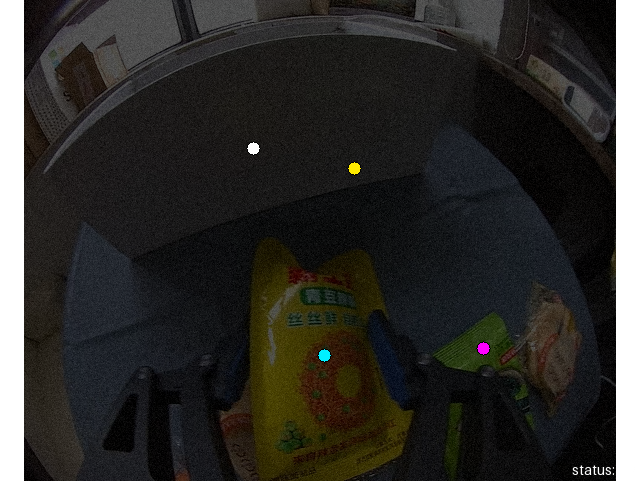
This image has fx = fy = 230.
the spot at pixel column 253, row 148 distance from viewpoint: 12.0 centimeters
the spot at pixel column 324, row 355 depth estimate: 9.2 centimeters
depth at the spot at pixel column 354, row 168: 15.9 centimeters
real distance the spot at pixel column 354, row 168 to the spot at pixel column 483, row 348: 15.1 centimeters
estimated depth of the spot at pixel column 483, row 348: 9.8 centimeters
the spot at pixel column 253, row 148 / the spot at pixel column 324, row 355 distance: 11.7 centimeters
